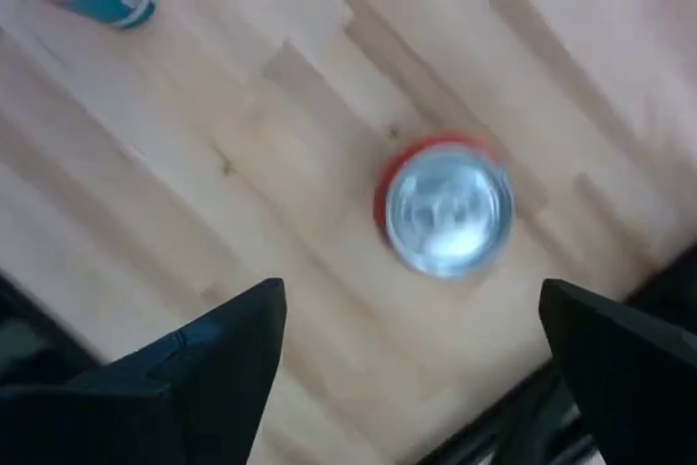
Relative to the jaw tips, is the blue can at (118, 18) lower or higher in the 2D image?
Higher.

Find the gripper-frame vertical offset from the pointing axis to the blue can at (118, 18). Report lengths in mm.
Up by 87 mm.

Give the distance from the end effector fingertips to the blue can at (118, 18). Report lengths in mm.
271 mm.

